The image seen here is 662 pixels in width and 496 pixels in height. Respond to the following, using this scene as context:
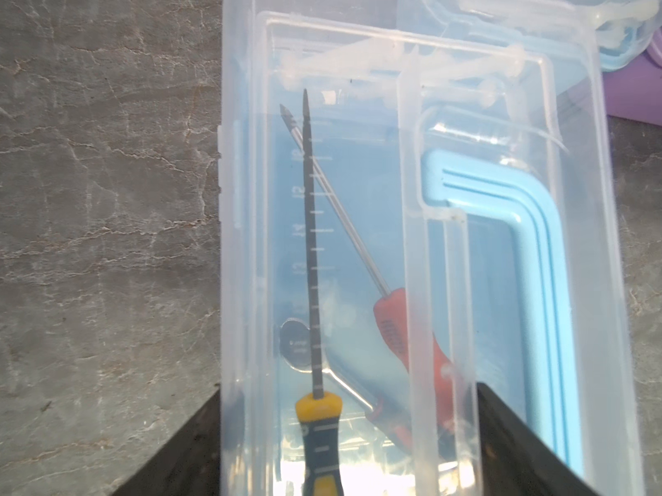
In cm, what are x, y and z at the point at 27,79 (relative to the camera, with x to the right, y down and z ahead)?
(-19.9, -10.4, 19.1)

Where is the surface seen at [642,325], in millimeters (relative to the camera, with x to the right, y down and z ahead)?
(284, 66, 239)

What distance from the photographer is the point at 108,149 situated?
0.635ft

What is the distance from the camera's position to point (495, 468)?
0.244 ft

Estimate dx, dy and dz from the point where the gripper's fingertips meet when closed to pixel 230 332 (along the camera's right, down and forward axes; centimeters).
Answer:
(-7.3, 0.5, 9.9)

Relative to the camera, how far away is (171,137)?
0.199 meters

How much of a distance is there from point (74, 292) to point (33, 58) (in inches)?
5.86

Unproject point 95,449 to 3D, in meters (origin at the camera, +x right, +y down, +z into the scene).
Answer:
(-0.145, 0.117, 0.180)

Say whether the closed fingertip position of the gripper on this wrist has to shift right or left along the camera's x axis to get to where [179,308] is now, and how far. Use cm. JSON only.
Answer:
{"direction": "left", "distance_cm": 10.5}

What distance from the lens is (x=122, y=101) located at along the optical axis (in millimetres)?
197

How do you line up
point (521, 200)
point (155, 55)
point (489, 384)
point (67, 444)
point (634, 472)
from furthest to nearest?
1. point (634, 472)
2. point (155, 55)
3. point (67, 444)
4. point (489, 384)
5. point (521, 200)

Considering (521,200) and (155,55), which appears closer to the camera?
(521,200)

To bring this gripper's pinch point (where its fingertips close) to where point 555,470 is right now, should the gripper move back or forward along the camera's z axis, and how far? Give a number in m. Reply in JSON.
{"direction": "back", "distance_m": 0.037}

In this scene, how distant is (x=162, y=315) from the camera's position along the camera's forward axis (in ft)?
0.623

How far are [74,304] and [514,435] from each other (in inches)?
9.40

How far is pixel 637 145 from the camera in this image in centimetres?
25.5

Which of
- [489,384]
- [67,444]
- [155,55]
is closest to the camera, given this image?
[489,384]

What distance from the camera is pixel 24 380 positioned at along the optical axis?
0.585 feet

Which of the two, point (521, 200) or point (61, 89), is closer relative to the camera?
point (521, 200)

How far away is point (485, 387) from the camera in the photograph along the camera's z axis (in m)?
0.086

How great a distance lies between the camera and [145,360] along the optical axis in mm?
187

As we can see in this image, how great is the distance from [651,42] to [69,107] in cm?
39.3

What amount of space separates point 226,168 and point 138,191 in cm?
5.9

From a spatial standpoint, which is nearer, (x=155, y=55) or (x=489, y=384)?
(x=489, y=384)

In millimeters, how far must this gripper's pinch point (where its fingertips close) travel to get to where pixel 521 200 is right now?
90

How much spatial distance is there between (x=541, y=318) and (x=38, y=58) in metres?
0.318
